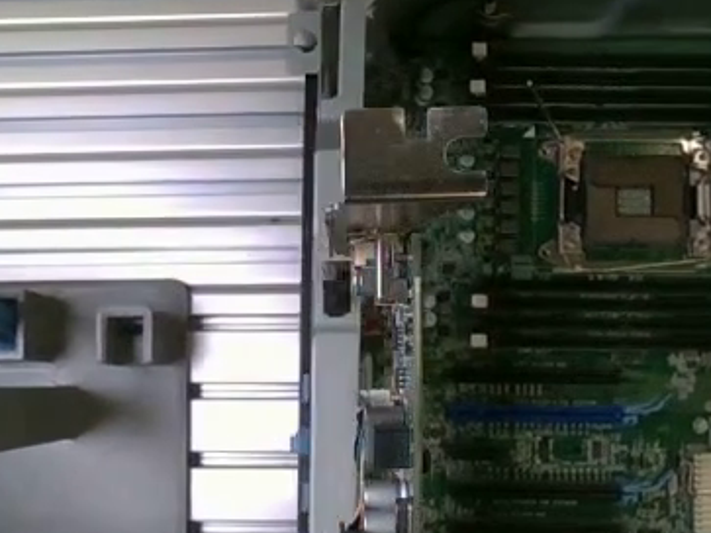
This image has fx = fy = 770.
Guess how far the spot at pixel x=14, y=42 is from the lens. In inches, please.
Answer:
18.3 in
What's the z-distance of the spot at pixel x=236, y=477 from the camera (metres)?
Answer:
0.421 m
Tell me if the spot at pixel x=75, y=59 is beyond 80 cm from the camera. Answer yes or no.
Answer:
no
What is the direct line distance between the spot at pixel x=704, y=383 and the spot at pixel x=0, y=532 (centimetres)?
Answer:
39.5 cm
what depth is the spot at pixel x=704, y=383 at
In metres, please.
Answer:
0.416 m
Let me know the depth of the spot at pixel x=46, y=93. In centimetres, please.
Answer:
45.9 cm
